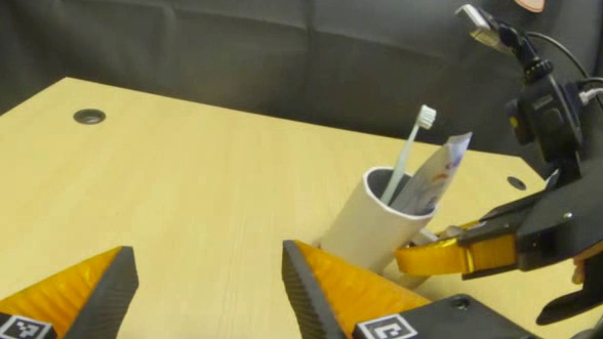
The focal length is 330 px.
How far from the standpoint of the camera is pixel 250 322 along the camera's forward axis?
27.8 cm

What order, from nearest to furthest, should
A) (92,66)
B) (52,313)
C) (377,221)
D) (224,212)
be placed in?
(52,313), (377,221), (224,212), (92,66)

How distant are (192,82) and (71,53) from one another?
12.43 inches

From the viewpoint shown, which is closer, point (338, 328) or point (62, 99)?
point (338, 328)

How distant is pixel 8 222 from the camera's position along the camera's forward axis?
0.25m

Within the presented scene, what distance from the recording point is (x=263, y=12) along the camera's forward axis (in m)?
0.60

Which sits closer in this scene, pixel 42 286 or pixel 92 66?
pixel 42 286

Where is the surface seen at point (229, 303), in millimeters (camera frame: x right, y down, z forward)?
(-59, 149, 289)

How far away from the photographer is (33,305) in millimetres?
77

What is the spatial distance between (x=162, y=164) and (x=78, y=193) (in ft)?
0.43

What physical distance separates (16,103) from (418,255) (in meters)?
0.98

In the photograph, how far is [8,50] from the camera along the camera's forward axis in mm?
537

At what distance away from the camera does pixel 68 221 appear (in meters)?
0.29

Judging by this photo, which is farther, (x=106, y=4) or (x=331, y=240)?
(x=106, y=4)

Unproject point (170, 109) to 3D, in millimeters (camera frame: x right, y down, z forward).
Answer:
(-251, -129, 586)

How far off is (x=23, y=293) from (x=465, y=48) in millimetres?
886

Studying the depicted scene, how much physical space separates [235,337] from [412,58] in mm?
709

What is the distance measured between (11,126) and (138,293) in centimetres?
39.7

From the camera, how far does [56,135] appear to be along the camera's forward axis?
40.5 centimetres

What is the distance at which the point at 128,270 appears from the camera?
130 mm

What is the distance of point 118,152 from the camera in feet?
1.39

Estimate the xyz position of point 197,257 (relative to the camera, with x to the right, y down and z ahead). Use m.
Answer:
(-0.102, 0.109, 0.325)

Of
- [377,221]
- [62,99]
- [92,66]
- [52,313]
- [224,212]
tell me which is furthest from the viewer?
[92,66]
